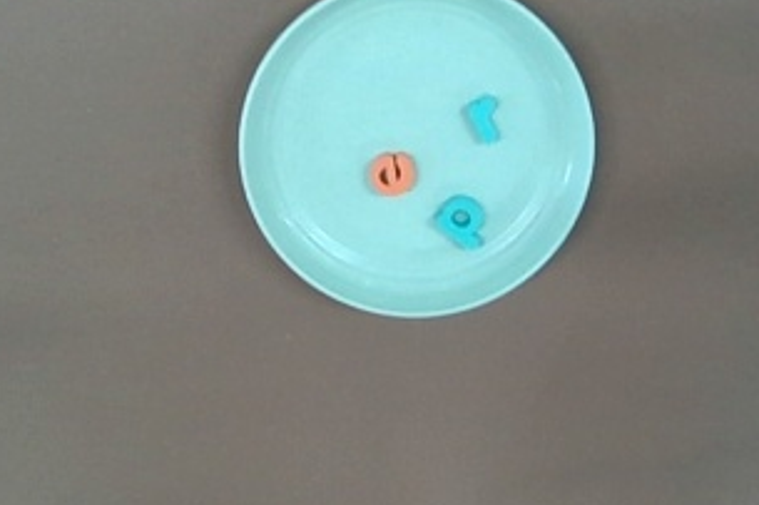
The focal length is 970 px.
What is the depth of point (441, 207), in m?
0.572
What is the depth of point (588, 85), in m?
0.552
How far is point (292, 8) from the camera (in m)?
0.534
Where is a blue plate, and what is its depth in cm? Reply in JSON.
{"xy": [436, 68], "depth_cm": 54.3}
